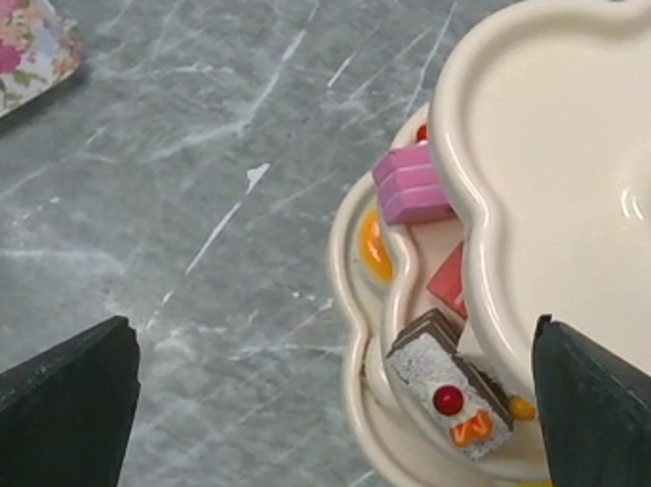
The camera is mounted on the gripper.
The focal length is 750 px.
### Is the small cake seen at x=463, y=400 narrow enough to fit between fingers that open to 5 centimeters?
yes

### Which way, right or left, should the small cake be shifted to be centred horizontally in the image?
left

